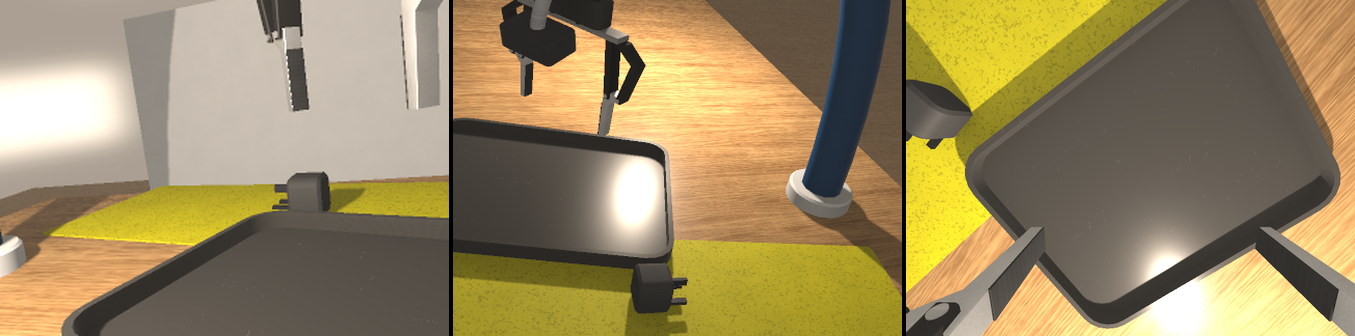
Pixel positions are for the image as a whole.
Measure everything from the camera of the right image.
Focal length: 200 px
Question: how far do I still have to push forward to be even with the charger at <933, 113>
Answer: 75 mm.

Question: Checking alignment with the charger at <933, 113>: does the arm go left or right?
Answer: Left.

